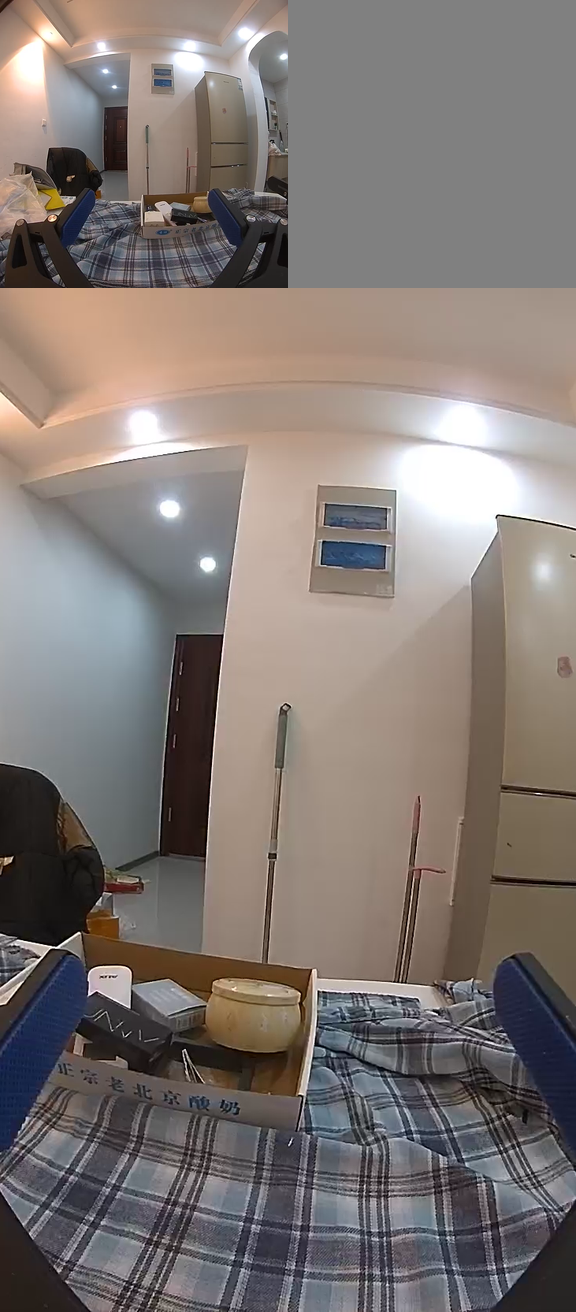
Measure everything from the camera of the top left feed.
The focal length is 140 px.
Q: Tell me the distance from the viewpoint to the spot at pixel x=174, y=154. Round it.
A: 177 cm.
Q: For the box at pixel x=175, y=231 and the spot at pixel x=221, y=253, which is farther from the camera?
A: The box at pixel x=175, y=231.
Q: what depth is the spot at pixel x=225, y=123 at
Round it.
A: 126 cm.
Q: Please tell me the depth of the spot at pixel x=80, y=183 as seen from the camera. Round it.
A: 129 cm.
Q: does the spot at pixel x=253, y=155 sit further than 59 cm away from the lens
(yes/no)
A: Yes.
